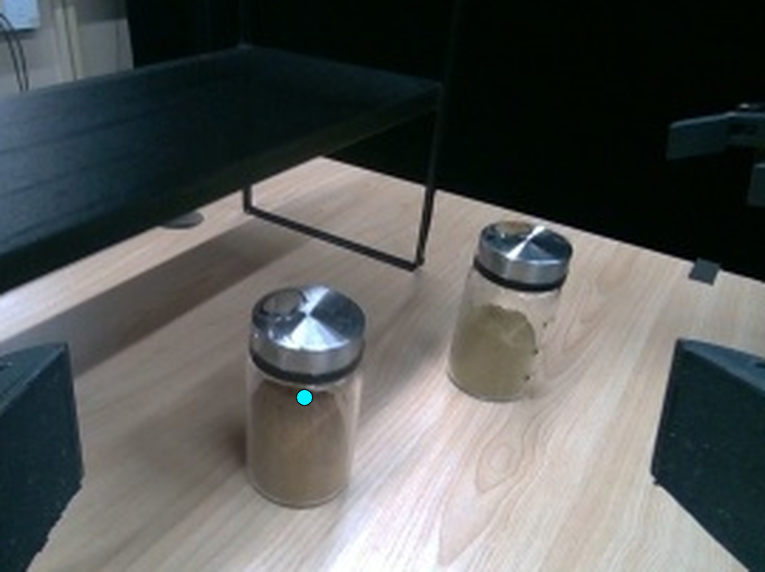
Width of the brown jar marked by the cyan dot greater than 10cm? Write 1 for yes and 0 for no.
0
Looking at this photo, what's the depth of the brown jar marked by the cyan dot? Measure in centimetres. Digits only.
36
